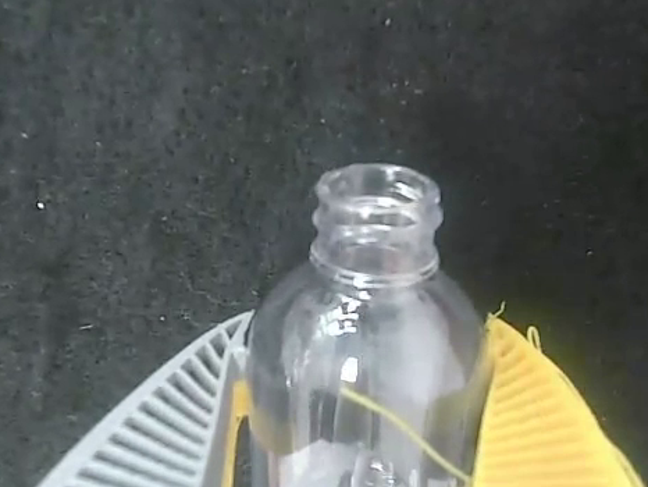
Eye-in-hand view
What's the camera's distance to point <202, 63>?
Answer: 12.4 centimeters
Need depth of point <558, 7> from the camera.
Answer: 11.9 centimeters
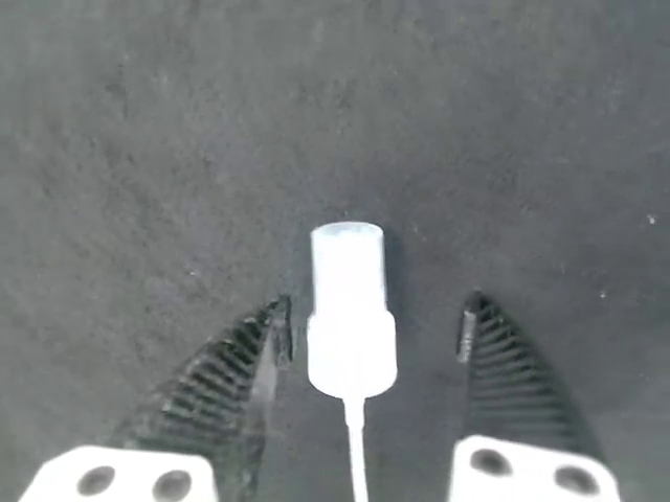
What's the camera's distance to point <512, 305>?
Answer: 13.7 centimeters
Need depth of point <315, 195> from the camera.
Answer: 12.2 centimeters
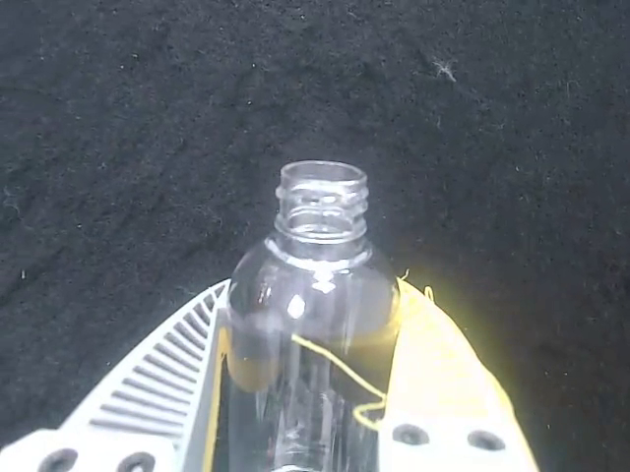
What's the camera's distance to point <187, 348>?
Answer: 10.1 centimeters
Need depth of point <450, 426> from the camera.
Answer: 7.9 centimeters
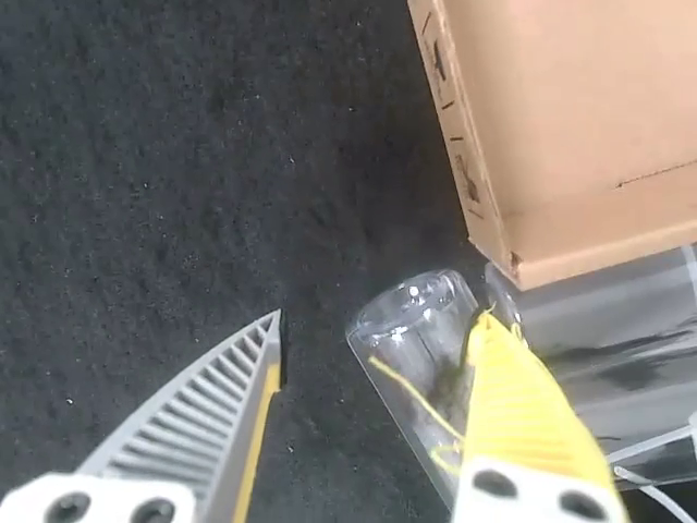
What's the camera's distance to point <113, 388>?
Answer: 19.1 centimeters
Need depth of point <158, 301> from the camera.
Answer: 18.2 centimeters
